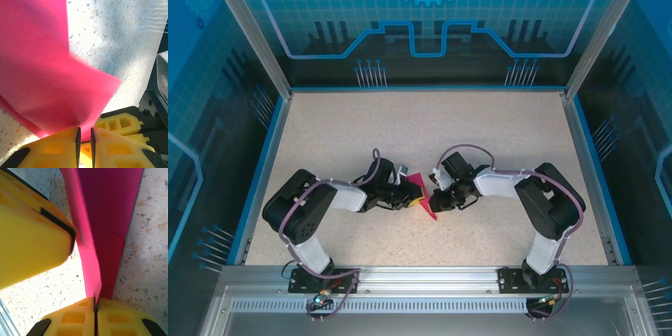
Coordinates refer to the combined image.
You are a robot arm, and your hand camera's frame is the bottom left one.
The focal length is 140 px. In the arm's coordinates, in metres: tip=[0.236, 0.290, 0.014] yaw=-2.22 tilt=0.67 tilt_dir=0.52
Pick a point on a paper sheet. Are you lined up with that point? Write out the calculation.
Paper sheet: at (111, 206)
Where the gripper would land if lowered vertically: (101, 299)
Offset right in the image: about 0.011 m
Offset up in the image: about 0.062 m
Image right, in the arm's axes = (cos(yaw), sin(yaw)) = (cos(-2.22), sin(-2.22)) = (-0.605, -0.797)
Image up, in the arm's axes = (-sin(yaw), cos(yaw)) = (0.797, -0.605)
Move = offset right * image right + offset up * image up = 0.011 * (-0.605, -0.797) + 0.062 * (0.797, -0.605) = (0.043, -0.046) m
Target = tip + move = (0.236, 0.290) + (0.043, -0.046) = (0.279, 0.244) m
Distance to move = sqrt(0.043^2 + (-0.046)^2) = 0.063 m
Lined up (within 0.02 m)? 0.063 >= 0.02, so no
